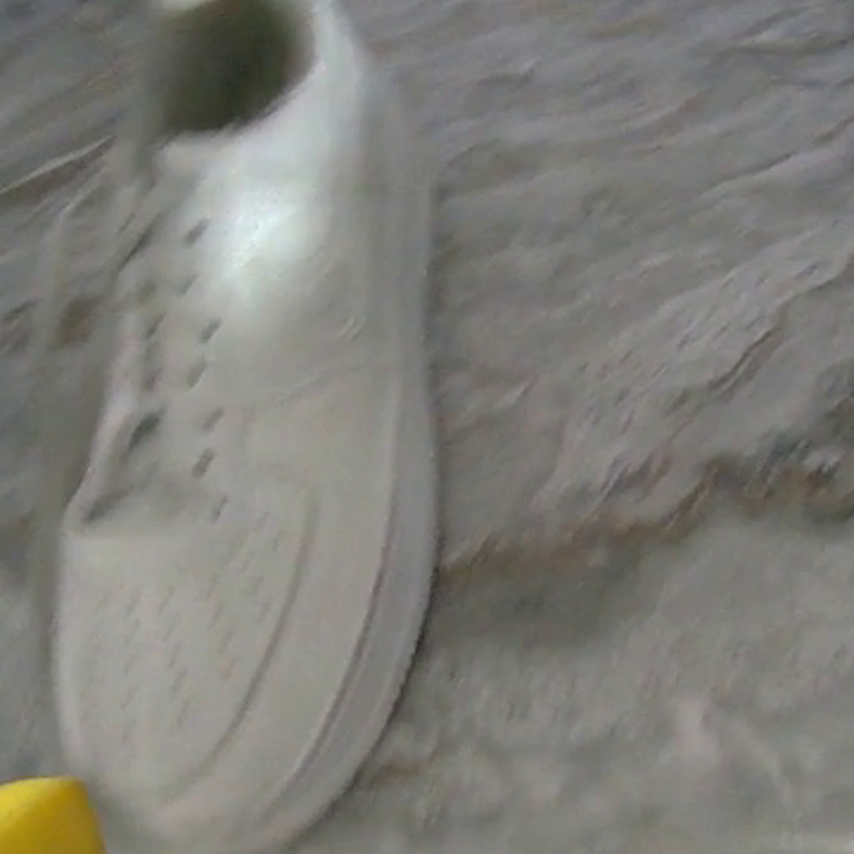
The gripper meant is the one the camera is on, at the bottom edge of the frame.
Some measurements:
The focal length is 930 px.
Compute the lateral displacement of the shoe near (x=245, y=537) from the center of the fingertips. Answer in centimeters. Left by 8.2 cm.
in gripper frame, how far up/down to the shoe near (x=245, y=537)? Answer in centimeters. Down by 5.3 cm.
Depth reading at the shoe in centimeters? 25.2 cm.
